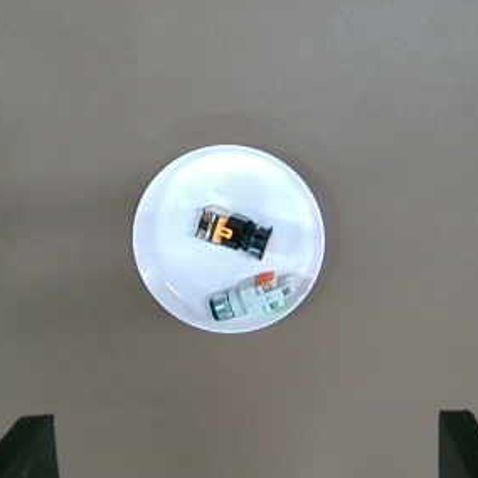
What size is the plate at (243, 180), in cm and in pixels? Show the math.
True size ≈ 18.4 cm
Opposite edges: (133, 239), (323, 239)
Size in the image = 323 - 133 = 190 px
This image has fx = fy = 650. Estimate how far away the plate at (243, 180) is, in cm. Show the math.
Depth = focal length * true size / size in the image = 650 * 18.4 / 190 = 62.9 cm
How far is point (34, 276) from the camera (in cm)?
65.0
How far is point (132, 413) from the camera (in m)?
0.670
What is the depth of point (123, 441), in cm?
67.4
